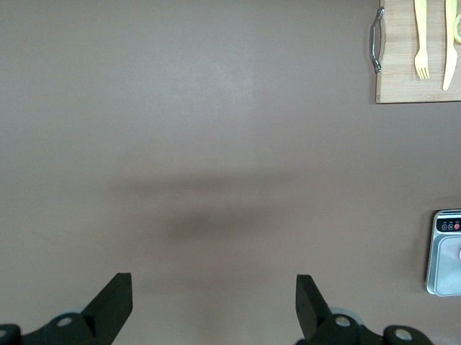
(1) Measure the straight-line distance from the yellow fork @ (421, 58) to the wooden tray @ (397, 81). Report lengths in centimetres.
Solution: 6.0 centimetres
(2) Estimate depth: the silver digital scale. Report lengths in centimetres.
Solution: 61.5 centimetres
